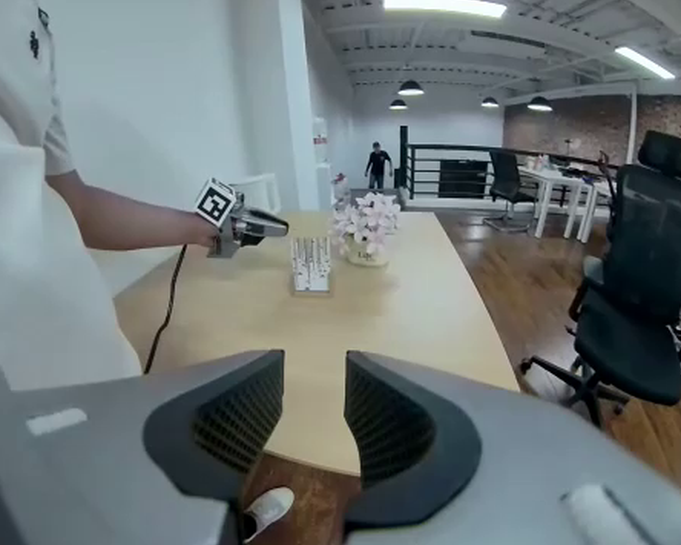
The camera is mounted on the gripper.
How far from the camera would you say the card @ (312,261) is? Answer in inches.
Maybe 20.2in.
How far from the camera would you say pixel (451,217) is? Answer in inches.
Maybe 118.1in.
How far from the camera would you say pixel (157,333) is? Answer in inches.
Maybe 16.4in.
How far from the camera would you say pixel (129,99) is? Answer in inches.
Maybe 17.0in.
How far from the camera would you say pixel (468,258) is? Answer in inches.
Maybe 83.3in.
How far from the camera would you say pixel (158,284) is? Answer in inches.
Maybe 22.4in.
